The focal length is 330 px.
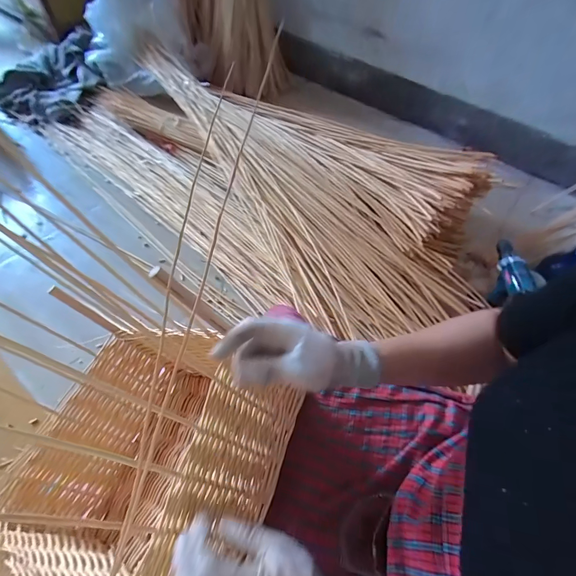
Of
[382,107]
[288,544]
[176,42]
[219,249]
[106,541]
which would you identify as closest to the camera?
[288,544]

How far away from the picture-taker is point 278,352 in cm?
35.3

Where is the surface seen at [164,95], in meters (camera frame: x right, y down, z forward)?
(-0.517, -0.806, 1.362)

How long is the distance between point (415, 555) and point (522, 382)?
0.23 m

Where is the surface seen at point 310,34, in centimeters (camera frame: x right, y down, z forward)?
(9.5, -107.5, 138.2)

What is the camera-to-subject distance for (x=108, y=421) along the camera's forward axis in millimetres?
586

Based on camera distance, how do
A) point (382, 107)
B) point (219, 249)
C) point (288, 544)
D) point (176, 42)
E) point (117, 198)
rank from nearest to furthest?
point (288, 544) → point (219, 249) → point (117, 198) → point (176, 42) → point (382, 107)

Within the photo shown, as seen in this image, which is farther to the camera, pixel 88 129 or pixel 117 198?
pixel 88 129

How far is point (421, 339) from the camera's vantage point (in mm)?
404

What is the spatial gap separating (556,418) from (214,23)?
5.387ft

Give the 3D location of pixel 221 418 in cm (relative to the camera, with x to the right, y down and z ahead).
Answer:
(-8.0, 15.7, 39.3)

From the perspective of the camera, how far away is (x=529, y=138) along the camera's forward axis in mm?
1286

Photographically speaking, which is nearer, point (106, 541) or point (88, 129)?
point (106, 541)

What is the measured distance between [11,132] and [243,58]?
3.246ft

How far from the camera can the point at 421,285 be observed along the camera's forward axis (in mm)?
949

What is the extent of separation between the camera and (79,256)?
3.570ft

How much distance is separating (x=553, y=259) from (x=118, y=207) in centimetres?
142.0

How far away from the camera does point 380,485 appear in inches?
17.91

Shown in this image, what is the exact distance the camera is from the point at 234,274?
3.350 ft

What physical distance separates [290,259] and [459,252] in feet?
1.96

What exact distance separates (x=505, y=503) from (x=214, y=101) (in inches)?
52.63

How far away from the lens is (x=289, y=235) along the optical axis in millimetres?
1016
